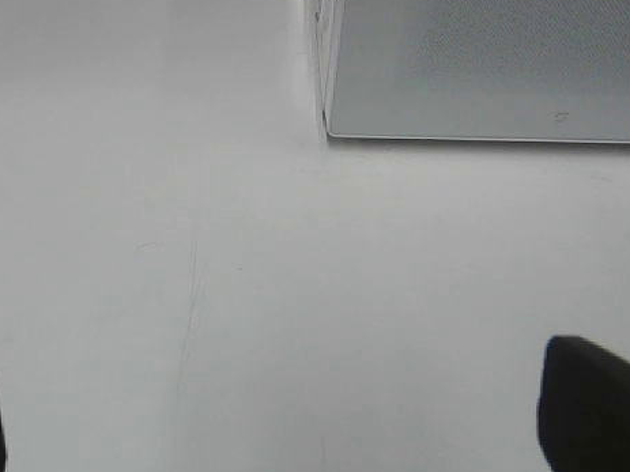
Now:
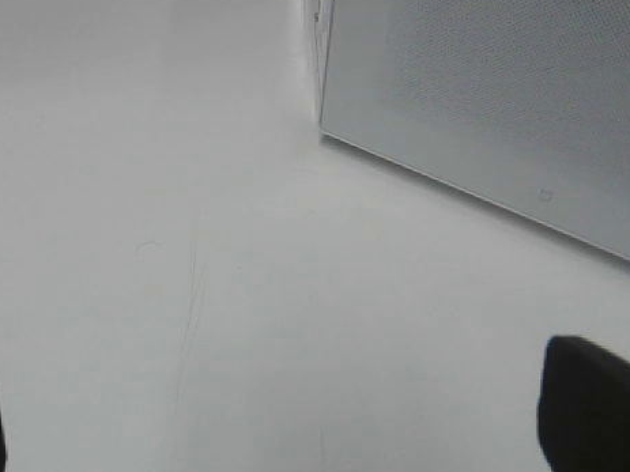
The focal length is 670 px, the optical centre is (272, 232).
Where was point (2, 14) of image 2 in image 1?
[1, 13]
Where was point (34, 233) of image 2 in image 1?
[34, 233]
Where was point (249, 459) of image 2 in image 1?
[250, 459]
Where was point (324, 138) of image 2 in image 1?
[330, 137]
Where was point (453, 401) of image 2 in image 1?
[455, 402]
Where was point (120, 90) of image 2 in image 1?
[120, 90]
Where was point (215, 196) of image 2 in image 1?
[216, 196]
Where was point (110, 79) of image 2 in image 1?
[111, 79]
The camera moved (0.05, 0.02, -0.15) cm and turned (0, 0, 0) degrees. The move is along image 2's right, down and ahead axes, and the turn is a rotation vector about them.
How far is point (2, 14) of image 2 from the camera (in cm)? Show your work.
Match in image 1: (1, 13)
Lens distortion: small
Without the rotation = (1, 13) rotated by (0, 0, 0) degrees = (1, 13)
Parallax in x = 1 - 2 = -1 px, too small to triangulate
Depth by eye ~ 66.4 cm
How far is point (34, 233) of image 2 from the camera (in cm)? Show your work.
Match in image 1: (34, 233)
Lens distortion: small
Without the rotation = (34, 233) rotated by (0, 0, 0) degrees = (34, 233)
Parallax in x = 34 - 34 = 0 px, too small to triangulate
Depth by eye ~ 47.6 cm
